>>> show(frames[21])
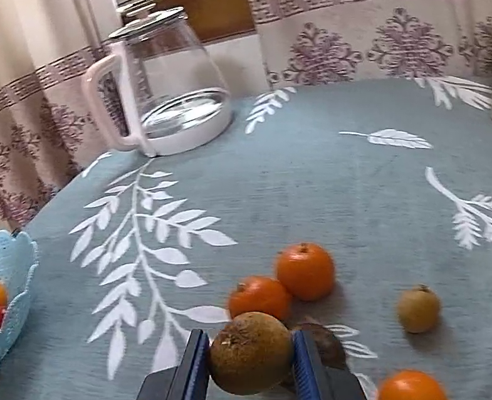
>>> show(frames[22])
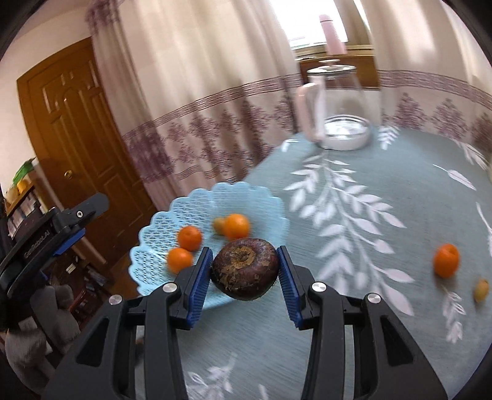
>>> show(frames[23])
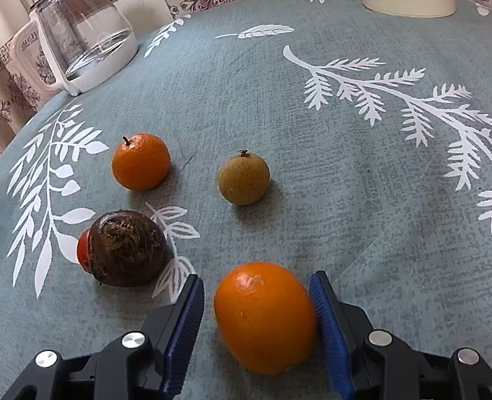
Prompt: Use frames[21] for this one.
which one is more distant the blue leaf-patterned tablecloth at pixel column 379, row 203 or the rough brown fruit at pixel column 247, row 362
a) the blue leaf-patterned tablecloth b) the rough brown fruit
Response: a) the blue leaf-patterned tablecloth

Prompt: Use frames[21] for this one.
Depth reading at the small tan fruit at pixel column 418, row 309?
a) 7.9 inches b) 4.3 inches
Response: a) 7.9 inches

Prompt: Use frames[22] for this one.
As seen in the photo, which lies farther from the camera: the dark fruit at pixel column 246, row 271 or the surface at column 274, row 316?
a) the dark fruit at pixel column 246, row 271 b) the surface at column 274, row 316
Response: b) the surface at column 274, row 316

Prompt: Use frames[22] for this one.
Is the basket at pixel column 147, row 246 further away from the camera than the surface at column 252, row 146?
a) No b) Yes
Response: a) No

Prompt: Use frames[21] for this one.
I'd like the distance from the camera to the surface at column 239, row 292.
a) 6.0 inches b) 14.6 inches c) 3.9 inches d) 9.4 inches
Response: d) 9.4 inches

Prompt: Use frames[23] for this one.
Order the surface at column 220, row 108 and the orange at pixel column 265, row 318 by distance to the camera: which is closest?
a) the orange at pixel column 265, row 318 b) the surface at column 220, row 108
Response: a) the orange at pixel column 265, row 318

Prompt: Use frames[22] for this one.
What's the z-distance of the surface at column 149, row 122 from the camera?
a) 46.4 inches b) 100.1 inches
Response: a) 46.4 inches

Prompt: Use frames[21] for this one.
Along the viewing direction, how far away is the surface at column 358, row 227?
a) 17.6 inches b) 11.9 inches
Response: b) 11.9 inches

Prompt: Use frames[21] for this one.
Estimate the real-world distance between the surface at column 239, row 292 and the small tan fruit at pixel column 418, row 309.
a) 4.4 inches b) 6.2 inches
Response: a) 4.4 inches

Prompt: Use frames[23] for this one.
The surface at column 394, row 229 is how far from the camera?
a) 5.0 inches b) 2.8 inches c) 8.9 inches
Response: a) 5.0 inches

